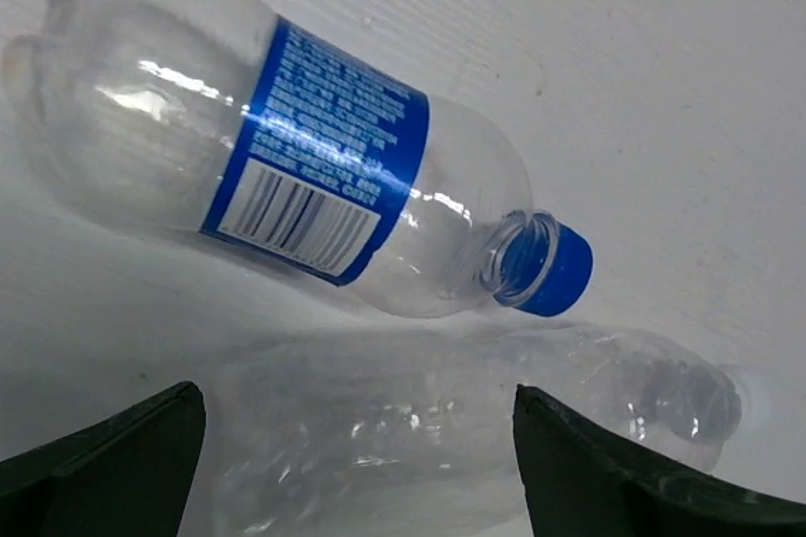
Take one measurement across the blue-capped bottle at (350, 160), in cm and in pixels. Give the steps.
Real size ≈ 16.8 cm
Opposite edges: (3, 53), (571, 229)
Size in the image = √((571 − 3)² + (229 − 53)²) = 595 px
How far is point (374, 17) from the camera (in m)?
0.18
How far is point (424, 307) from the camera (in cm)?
17.2
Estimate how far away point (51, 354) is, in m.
0.17
